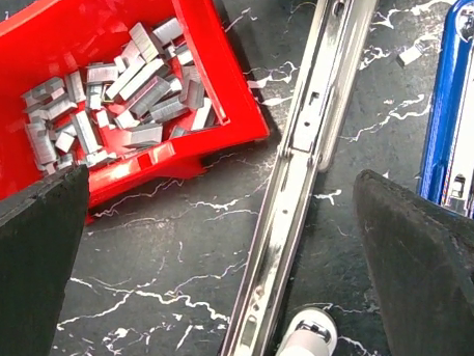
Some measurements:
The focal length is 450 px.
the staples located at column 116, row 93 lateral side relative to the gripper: left
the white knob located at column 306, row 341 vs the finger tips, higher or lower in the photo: lower
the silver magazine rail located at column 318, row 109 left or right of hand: right
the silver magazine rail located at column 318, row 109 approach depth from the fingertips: 0.090 metres
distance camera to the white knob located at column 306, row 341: 0.222 metres
